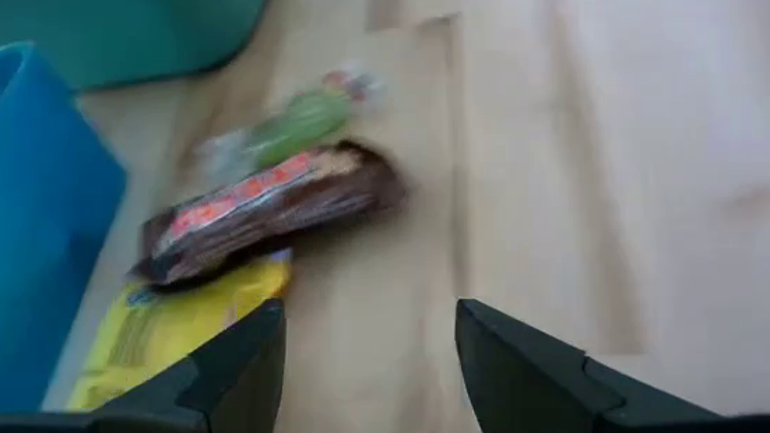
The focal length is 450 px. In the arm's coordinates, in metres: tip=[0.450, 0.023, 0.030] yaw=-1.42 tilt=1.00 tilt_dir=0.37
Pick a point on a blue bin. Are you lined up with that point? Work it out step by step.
Blue bin: at (2, 178)
Going straight down, the gripper lands at: (398, 360)
Gap right in the image ≈ -0.123 m
Gap up in the image ≈ 0.059 m
Image right, in the arm's axes = (cos(yaw), sin(yaw)) = (cos(-1.42), sin(-1.42)) = (0.150, -0.989)
Image up, in the arm's axes = (-sin(yaw), cos(yaw)) = (0.989, 0.150)
Move = gap right × image right + gap up × image up = -0.123 × (0.150, -0.989) + 0.059 × (0.989, 0.150) = (0.040, 0.130) m
Goal = tip + move = (0.450, 0.023) + (0.040, 0.130) = (0.490, 0.153) m
Length of the move = √(0.040² + 0.130²) = 0.136 m
Lined up (within 0.02 m)? 0.136 ≥ 0.02, so no
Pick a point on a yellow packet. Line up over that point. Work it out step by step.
Yellow packet: at (157, 326)
Going straight down, the gripper lands at: (398, 360)
Gap right in the image ≈ -0.080 m
Gap up in the image ≈ 0.017 m
Image right, in the arm's axes = (cos(yaw), sin(yaw)) = (cos(-1.42), sin(-1.42)) = (0.150, -0.989)
Image up, in the arm's axes = (-sin(yaw), cos(yaw)) = (0.989, 0.150)
Move = gap right × image right + gap up × image up = -0.080 × (0.150, -0.989) + 0.017 × (0.989, 0.150) = (0.005, 0.082) m
Goal = tip + move = (0.450, 0.023) + (0.005, 0.082) = (0.455, 0.105) m
Length of the move = √(0.005² + 0.082²) = 0.082 m
Already lined up (within 0.02 m)? 0.082 ≥ 0.02, so no
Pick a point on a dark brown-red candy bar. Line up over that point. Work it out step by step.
Dark brown-red candy bar: at (334, 185)
Going straight down, the gripper lands at: (398, 360)
Gap right in the image ≈ -0.012 m
Gap up in the image ≈ 0.052 m
Image right, in the arm's axes = (cos(yaw), sin(yaw)) = (cos(-1.42), sin(-1.42)) = (0.150, -0.989)
Image up, in the arm's axes = (-sin(yaw), cos(yaw)) = (0.989, 0.150)
Move = gap right × image right + gap up × image up = -0.012 × (0.150, -0.989) + 0.052 × (0.989, 0.150) = (0.050, 0.020) m
Goal = tip + move = (0.450, 0.023) + (0.050, 0.020) = (0.500, 0.043) m
Length of the move = √(0.050² + 0.020²) = 0.054 m
Already lined up (within 0.02 m)? 0.054 ≥ 0.02, so no
